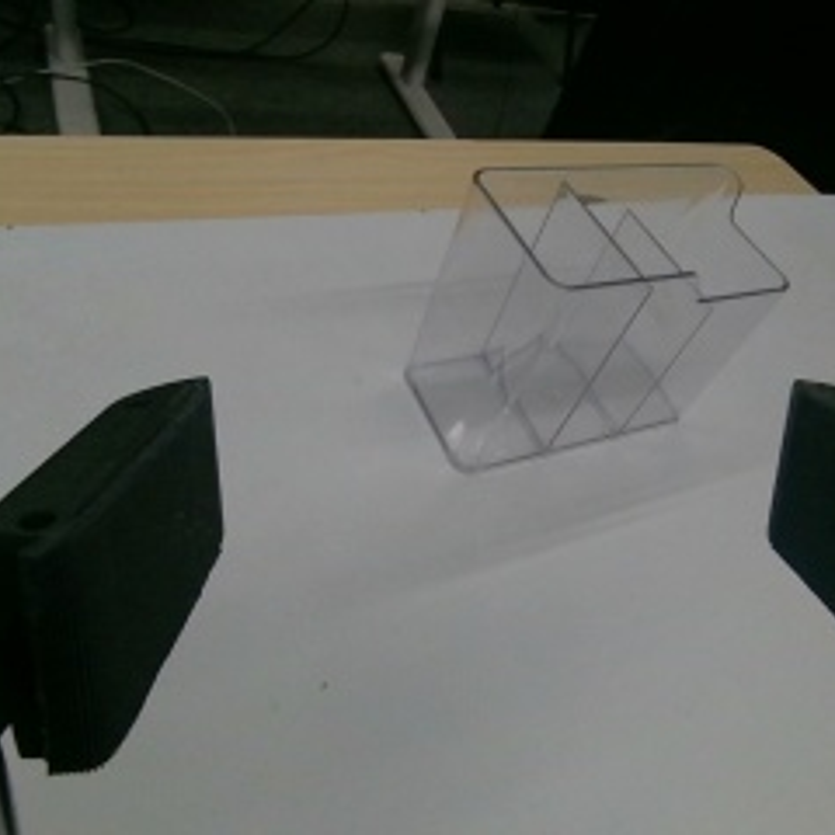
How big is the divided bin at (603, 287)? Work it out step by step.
Real span ≈ 14.5 cm
Opposite edges: (419, 334), (760, 251)
Span in pixels = √((760 - 419)² + (334 - 251)²) = 351 px
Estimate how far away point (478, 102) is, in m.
1.841
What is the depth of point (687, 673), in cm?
27.6
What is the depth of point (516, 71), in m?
2.015
